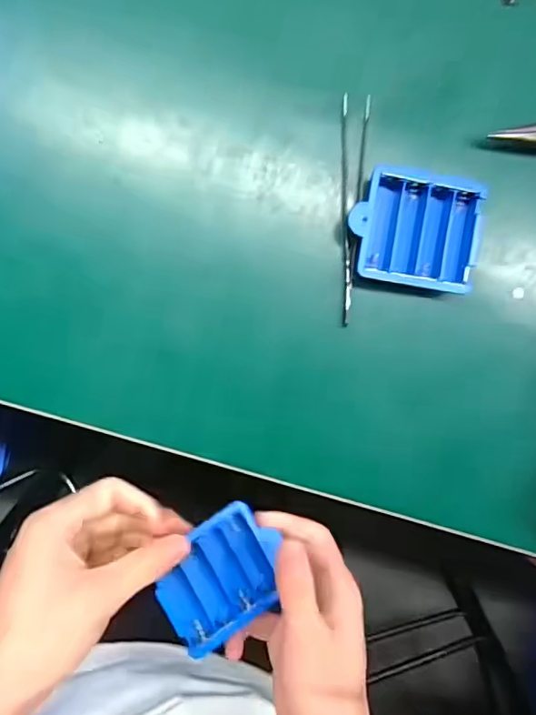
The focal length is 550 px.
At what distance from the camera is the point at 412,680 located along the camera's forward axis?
1104mm

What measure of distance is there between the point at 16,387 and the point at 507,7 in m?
0.366

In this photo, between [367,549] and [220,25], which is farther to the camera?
[367,549]

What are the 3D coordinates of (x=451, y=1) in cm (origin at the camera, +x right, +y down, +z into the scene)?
(10.7, -20.7, 32.2)

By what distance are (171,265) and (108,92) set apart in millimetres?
105

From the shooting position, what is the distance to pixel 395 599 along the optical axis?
1.164 m

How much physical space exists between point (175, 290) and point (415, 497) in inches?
7.83

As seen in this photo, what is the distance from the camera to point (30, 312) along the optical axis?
1.066ft

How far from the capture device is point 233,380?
34.4 centimetres

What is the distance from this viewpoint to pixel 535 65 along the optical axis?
32.6 centimetres

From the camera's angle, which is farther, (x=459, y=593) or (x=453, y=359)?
(x=459, y=593)

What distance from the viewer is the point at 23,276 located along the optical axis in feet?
1.062

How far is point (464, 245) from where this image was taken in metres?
0.326

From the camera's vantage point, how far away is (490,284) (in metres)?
0.344

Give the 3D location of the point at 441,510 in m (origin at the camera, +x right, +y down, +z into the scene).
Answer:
(0.111, 0.097, 0.352)

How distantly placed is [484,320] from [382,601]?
0.995 meters

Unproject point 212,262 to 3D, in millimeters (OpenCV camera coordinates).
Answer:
(-34, -57, 334)

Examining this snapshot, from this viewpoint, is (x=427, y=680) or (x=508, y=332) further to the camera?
(x=427, y=680)

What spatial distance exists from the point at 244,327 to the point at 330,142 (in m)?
0.122

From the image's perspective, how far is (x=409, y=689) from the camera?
110.3 centimetres

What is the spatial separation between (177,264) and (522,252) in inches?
8.42
